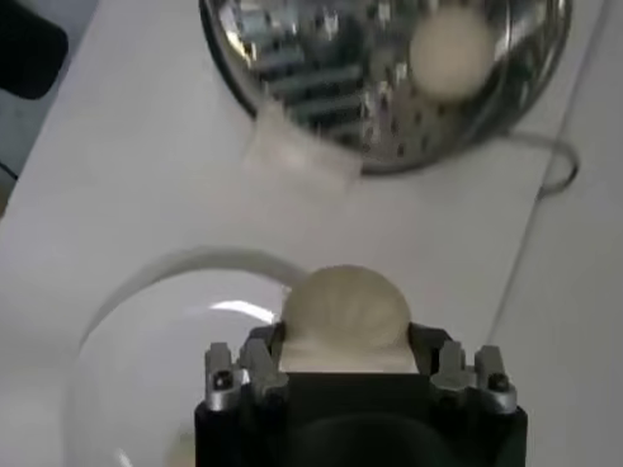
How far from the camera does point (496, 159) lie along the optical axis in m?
0.554

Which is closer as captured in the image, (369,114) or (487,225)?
(369,114)

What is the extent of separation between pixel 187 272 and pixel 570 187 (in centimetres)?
52.2

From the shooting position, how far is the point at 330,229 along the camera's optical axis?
513 millimetres

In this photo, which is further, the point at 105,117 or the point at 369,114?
the point at 105,117

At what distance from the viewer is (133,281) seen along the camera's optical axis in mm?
472

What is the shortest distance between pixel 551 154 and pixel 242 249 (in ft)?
1.467

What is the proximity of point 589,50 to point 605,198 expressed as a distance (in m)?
0.218

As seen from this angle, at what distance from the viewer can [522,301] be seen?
55.4 centimetres

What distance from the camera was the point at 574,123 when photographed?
57.5 centimetres

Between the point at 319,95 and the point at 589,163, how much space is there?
0.441 m

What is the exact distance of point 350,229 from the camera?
1.698 feet

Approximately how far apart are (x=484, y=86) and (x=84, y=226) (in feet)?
1.410

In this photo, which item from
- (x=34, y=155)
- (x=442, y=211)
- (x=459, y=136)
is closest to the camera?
(x=459, y=136)

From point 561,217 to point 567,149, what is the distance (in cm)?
9.8

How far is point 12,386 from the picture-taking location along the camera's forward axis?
450 millimetres

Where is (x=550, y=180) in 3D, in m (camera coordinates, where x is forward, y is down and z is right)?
(0.566, -0.074, 0.334)

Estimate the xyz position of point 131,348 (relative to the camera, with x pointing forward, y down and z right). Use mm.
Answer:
(467, 128, -200)

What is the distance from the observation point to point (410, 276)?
1.747ft

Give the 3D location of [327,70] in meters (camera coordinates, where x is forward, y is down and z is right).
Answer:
(0.363, -0.142, 0.015)

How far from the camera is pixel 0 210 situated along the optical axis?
42.50 inches

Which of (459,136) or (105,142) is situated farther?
(105,142)

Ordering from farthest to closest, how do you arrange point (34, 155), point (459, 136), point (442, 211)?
point (442, 211) → point (34, 155) → point (459, 136)
